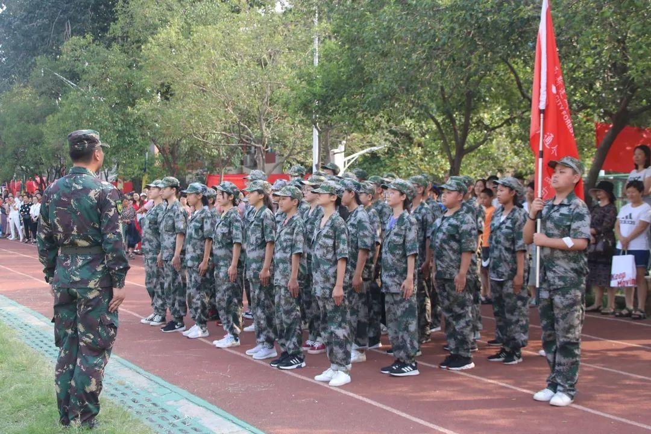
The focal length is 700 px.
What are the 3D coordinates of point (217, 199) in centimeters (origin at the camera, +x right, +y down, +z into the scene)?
(-145, -23, 945)

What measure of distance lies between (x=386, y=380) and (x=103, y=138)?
1989 cm

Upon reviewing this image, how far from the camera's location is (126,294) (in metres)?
13.5

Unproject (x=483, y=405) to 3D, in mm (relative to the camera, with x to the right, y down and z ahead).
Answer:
(1425, 1708, 6359)

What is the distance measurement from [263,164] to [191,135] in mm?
2660

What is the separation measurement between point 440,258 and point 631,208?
166 inches

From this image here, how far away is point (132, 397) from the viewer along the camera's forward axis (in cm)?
657

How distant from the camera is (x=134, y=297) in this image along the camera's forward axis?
13344 mm

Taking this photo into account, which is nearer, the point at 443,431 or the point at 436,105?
the point at 443,431

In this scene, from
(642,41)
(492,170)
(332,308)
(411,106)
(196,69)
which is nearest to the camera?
(332,308)

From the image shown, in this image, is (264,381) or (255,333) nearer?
(264,381)

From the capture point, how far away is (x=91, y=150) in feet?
18.4

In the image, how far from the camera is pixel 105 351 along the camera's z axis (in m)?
5.60

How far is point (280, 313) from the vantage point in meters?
7.76

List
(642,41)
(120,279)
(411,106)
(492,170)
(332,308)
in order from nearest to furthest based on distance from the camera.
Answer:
(120,279)
(332,308)
(642,41)
(411,106)
(492,170)

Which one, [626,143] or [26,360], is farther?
[626,143]

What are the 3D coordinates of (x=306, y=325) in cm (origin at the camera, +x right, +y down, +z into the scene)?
(-26, 149, 962)

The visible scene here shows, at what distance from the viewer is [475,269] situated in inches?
322

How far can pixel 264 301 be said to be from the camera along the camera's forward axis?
837cm

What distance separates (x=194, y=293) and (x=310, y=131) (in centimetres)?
1511

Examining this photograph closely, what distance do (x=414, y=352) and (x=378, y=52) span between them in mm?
6939

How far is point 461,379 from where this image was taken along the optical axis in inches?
288

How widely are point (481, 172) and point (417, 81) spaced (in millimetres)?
18487
